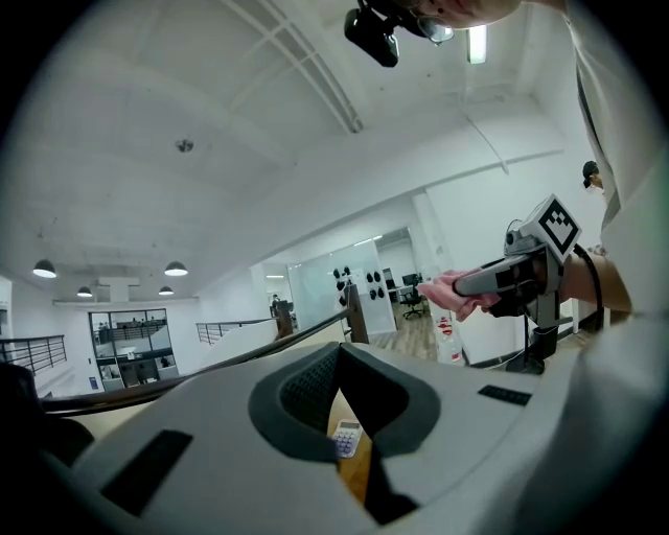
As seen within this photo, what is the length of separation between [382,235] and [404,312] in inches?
99.77

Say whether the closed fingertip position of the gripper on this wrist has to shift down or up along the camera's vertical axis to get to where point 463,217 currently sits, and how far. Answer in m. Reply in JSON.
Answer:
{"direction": "up", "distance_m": 0.576}

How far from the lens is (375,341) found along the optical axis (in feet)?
10.82

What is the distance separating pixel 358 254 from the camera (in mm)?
4057

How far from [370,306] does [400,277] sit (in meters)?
1.26

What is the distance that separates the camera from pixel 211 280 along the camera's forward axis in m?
3.64

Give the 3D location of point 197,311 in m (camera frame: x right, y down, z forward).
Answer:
(-5.188, 1.705, 4.559)

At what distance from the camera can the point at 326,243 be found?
4.35 metres

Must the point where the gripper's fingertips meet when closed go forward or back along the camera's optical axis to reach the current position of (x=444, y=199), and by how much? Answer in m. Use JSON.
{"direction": "forward", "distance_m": 1.383}

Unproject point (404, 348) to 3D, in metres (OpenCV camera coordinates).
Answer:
(1.221, 1.526, 2.585)

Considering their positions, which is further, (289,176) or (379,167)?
(289,176)

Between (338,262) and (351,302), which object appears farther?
(338,262)

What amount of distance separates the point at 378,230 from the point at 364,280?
1.31 meters

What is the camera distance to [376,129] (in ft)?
5.99

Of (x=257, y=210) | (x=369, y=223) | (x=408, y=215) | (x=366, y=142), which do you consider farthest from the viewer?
(x=369, y=223)

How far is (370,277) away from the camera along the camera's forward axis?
152.89 inches

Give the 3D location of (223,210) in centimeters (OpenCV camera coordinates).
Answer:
(-267.6, -129.8, 310.4)

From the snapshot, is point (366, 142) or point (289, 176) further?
point (289, 176)

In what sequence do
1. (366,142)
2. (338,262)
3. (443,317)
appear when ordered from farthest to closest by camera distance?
(338,262) → (443,317) → (366,142)

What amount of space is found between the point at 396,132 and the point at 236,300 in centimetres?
464.8

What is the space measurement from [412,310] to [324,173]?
14.050 ft

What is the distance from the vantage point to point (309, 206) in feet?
7.46

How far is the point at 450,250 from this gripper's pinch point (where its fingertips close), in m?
1.85

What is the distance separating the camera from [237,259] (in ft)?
10.11

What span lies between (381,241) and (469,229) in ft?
9.87

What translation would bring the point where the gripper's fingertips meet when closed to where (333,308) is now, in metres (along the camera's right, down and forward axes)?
(-0.105, 1.097, 4.013)

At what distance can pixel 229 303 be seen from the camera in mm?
3633
